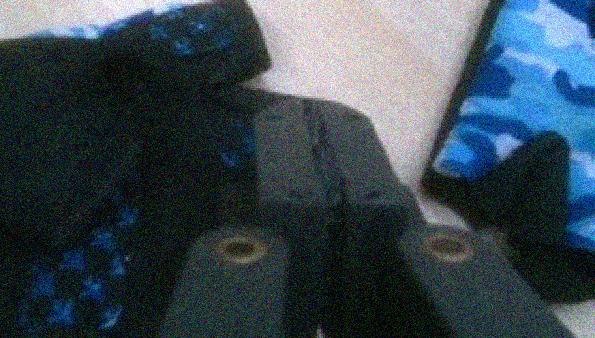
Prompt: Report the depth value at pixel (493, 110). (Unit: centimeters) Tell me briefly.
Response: Approximately 13 cm.

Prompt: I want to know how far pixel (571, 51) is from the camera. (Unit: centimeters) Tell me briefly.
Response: 14 cm or so.

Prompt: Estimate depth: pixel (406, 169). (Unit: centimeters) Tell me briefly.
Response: Around 14 cm.

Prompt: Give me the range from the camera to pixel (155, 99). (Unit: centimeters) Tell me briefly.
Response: Approximately 12 cm.

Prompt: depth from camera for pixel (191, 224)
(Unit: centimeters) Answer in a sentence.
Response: Its depth is about 10 cm.

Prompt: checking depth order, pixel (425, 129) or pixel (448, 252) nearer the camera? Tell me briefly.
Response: Should be pixel (448, 252).

